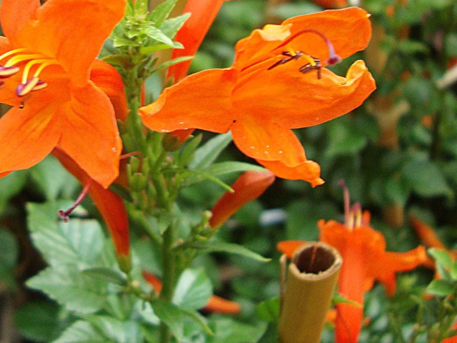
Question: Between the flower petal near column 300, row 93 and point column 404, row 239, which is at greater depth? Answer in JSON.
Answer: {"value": "point column 404, row 239"}

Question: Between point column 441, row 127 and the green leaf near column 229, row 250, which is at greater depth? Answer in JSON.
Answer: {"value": "point column 441, row 127"}

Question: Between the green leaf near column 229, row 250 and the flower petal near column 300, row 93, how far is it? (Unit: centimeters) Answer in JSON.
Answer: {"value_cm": 4.2}

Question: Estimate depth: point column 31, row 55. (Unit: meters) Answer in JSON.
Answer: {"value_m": 0.198}

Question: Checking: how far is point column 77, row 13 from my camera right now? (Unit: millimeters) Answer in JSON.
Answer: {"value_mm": 190}

